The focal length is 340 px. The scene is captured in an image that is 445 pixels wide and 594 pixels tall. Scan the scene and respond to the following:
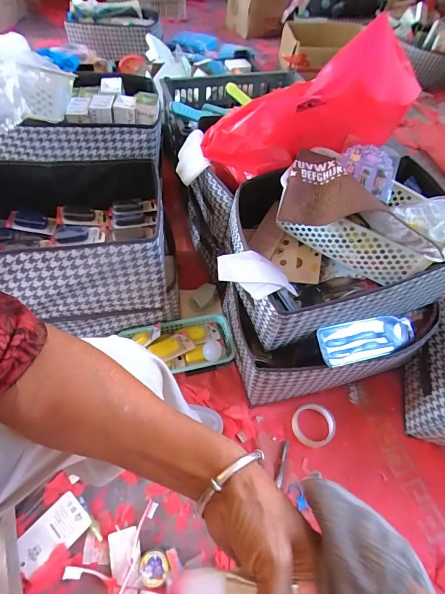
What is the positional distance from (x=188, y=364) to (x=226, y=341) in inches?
4.24

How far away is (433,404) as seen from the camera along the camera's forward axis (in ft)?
2.192

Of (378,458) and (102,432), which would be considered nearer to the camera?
(102,432)

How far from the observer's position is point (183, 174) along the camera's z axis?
767mm

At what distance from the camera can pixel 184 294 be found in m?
0.907

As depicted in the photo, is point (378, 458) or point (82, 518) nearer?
point (82, 518)

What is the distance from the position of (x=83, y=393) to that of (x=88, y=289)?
0.399 meters

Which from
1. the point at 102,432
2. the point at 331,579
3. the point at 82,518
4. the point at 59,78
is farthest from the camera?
the point at 59,78

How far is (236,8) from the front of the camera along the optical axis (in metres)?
2.267

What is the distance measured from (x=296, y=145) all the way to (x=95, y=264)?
16.83 inches

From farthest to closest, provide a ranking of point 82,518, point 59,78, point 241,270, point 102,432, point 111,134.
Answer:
1. point 111,134
2. point 59,78
3. point 82,518
4. point 241,270
5. point 102,432

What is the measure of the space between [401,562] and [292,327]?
382 mm

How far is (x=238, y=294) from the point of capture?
2.322ft

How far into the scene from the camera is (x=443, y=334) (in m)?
0.722

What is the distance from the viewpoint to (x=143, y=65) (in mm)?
1266

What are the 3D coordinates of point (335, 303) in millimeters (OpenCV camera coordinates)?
(180, 10, 534)

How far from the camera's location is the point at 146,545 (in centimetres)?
59.7

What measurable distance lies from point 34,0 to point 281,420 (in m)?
2.761

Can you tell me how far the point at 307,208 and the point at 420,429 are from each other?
1.685 ft

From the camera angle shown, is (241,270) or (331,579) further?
(241,270)

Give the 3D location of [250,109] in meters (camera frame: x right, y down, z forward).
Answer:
(0.046, -0.307, 0.552)

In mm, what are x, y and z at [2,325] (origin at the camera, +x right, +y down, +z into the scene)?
(-156, 20, 239)

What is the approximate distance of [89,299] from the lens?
2.079 ft
